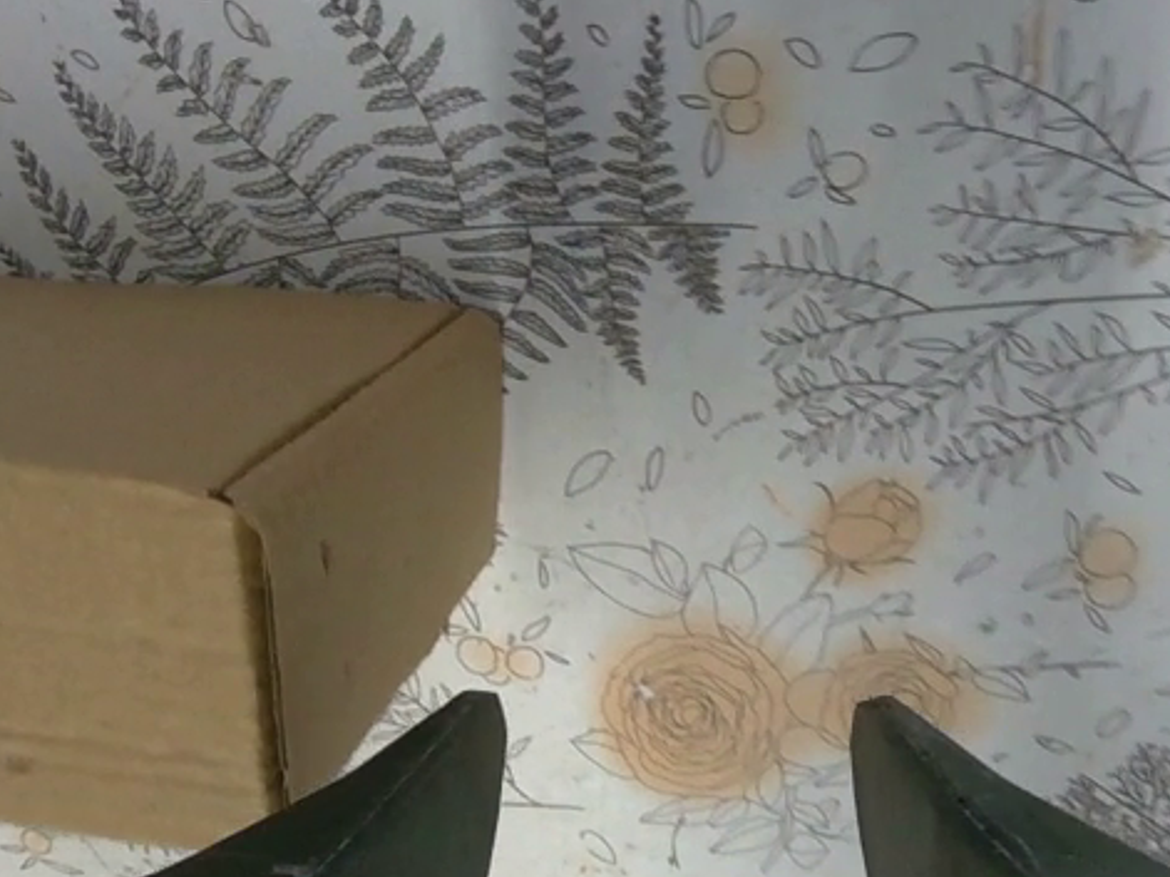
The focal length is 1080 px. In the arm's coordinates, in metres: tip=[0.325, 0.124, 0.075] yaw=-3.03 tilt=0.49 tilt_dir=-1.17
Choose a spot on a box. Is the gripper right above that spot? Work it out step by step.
Box: at (60, 532)
Spot straight below the gripper: (731, 538)
Offset right in the picture ≈ -0.070 m
Offset up in the picture ≈ 0.032 m
Picture right, in the arm's axes = (cos(yaw), sin(yaw)) = (cos(-3.03), sin(-3.03)) = (-0.994, -0.111)
Picture up, in the arm's axes = (-sin(yaw), cos(yaw)) = (0.111, -0.994)
Move = offset right × picture right + offset up × picture up = -0.070 × (-0.994, -0.111) + 0.032 × (0.111, -0.994) = (0.073, -0.024) m
Target = tip + move = (0.325, 0.124) + (0.073, -0.024) = (0.398, 0.100) m
Distance to move = √(0.073² + (-0.024)²) = 0.077 m
Lined up (within 0.02 m)? 0.077 ≥ 0.02, so no
